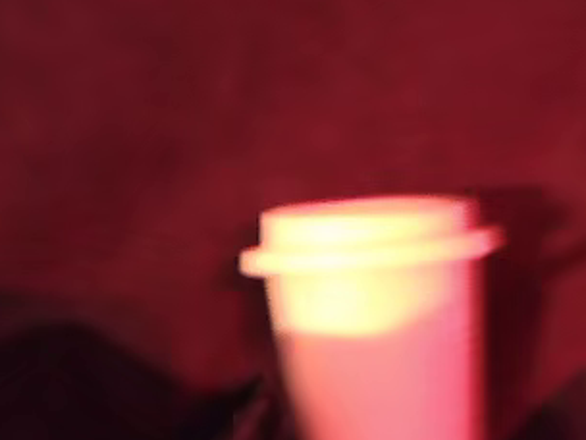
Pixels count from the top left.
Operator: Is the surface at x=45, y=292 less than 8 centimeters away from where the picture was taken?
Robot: no
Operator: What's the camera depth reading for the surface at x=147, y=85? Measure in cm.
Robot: Around 14.9 centimeters.
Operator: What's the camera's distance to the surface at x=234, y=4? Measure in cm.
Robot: The surface at x=234, y=4 sits about 15.1 centimeters away.
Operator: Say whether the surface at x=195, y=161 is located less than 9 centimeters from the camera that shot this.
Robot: no
